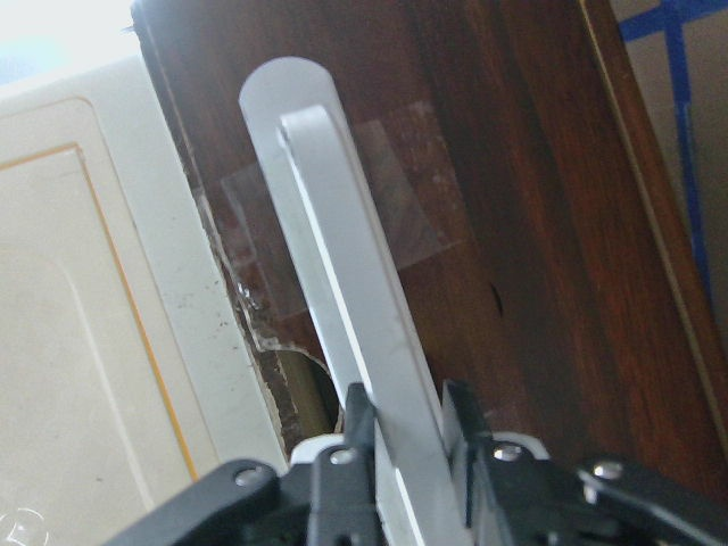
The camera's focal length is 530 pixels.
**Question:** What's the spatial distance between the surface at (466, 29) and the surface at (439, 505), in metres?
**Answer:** Somewhere around 0.195m.

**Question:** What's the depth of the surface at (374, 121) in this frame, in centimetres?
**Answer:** Estimated at 23.2cm.

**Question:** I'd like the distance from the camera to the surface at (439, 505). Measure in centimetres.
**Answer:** It's about 14.7cm away.

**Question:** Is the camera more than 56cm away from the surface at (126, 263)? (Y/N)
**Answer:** N

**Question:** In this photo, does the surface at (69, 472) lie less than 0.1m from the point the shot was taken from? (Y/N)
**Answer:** N

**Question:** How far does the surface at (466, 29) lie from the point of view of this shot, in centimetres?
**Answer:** Roughly 23.6cm from the viewpoint.

